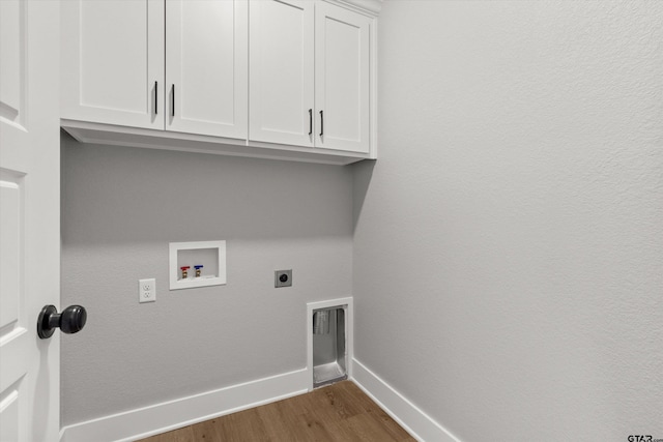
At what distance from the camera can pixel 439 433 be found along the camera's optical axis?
1.38m

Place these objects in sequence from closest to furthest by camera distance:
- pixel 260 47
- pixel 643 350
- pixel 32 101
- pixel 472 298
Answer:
pixel 32 101 → pixel 643 350 → pixel 472 298 → pixel 260 47

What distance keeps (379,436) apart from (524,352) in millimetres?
913

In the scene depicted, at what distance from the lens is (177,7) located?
1287 millimetres

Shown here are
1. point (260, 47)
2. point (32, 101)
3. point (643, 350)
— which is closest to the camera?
point (32, 101)

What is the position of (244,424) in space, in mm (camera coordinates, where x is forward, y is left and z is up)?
(1595, 475, -1120)

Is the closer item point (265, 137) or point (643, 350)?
point (643, 350)

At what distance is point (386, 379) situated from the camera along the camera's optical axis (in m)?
1.74

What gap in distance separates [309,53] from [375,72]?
0.43 m

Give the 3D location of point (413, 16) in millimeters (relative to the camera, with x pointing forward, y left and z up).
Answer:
(1497, -424, 1057)

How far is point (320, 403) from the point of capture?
178 centimetres

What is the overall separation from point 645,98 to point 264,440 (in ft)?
6.53

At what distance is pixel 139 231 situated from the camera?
1.51m

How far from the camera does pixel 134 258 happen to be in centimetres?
150

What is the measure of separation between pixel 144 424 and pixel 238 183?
1.37 metres

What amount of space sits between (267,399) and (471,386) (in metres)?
1.20

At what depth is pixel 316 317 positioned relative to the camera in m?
2.01

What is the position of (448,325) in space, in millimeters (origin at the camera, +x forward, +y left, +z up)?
(1345, -539, -484)

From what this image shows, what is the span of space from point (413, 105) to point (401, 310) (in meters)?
1.11

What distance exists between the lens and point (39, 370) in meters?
0.64

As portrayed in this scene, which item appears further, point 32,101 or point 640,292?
point 640,292

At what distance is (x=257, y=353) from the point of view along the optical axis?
1.79 metres

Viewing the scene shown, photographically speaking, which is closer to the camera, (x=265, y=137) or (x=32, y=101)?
(x=32, y=101)
